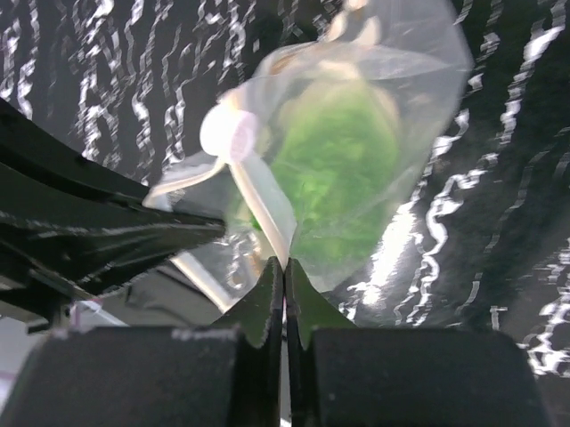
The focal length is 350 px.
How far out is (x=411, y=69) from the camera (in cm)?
31.8

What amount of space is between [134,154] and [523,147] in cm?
45.5

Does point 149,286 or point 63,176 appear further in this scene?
point 149,286

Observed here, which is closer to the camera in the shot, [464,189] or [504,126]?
[504,126]

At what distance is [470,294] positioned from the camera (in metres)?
0.36

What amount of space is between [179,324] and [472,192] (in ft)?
1.39

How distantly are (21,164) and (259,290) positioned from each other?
107mm

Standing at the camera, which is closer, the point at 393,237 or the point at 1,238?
the point at 1,238

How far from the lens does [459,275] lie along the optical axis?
361 mm

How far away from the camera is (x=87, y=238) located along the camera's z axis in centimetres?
16.3

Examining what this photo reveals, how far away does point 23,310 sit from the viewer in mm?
161

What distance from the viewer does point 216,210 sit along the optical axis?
0.20 m

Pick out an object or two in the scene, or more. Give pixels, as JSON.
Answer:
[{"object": "zipper strip", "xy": [263, 209]}]

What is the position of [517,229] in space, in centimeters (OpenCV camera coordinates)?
(22.0, 1.2, 33.2)

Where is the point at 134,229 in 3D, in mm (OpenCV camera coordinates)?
(-72, 6, 163)

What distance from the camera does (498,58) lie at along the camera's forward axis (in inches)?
12.03

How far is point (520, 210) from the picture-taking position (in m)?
0.33

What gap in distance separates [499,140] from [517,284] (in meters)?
0.14
